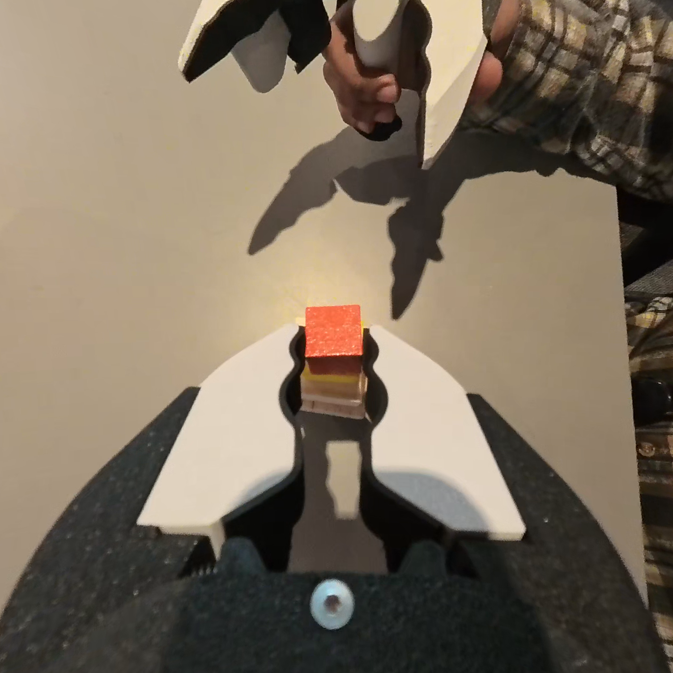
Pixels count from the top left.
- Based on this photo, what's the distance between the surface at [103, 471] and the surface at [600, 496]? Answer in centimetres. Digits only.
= 30.1
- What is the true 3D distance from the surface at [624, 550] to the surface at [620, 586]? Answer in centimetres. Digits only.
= 25.9
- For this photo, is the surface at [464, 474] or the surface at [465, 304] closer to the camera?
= surface at [464, 474]
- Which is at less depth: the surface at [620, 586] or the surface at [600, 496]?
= surface at [620, 586]
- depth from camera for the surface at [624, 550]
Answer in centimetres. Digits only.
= 23.5
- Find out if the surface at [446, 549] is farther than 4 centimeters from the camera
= yes
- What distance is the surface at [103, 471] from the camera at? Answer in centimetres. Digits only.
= 7.0
